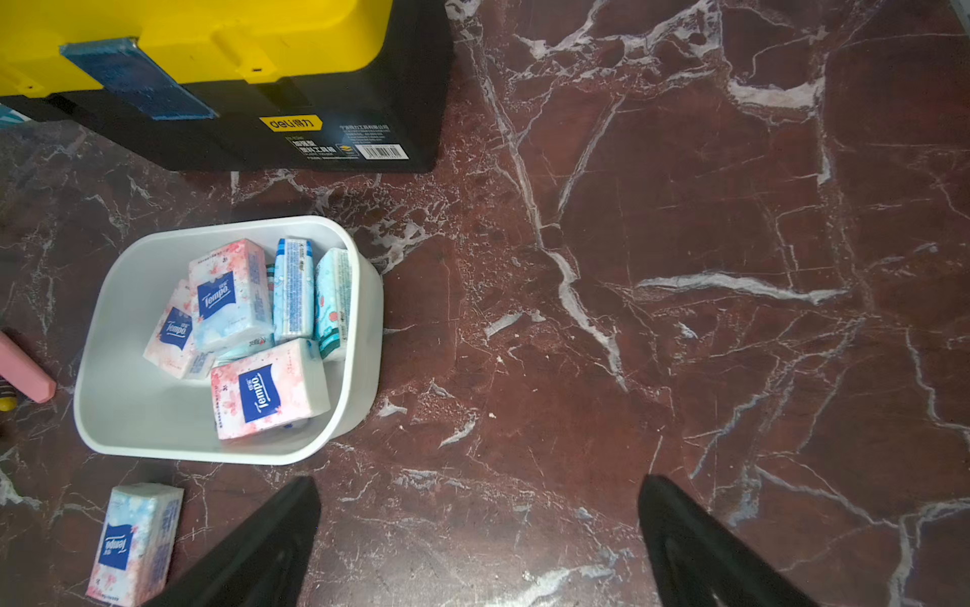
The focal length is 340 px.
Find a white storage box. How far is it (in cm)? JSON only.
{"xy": [143, 414], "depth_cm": 29.8}
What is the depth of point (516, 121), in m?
0.315
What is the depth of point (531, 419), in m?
0.256
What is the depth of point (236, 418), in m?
0.244
